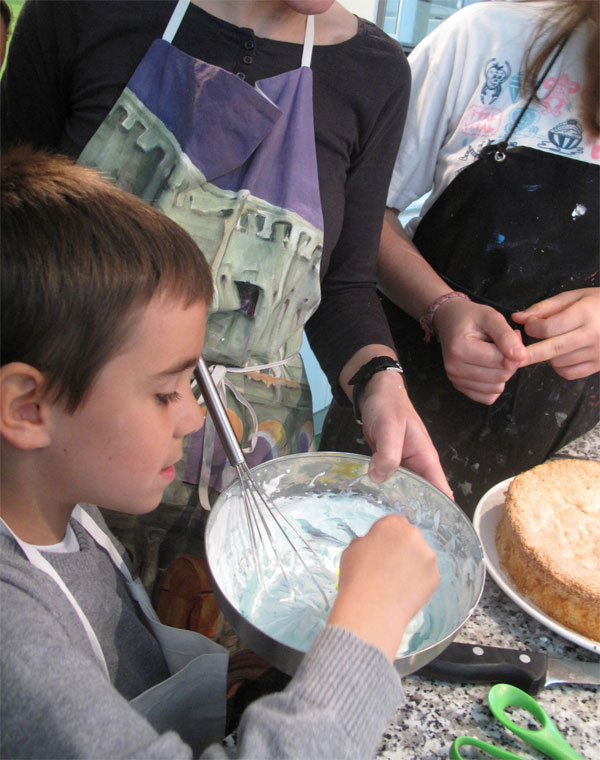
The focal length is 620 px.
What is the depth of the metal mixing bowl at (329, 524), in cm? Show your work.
Edges: (208, 564), (486, 564)
Physical size ≈ 31.1 cm
Size in pixels = 486 − 208 = 278 px
Depth = focal length × physical size ÷ size in pixels = 620 × 31.1 ÷ 278 = 69.4 cm
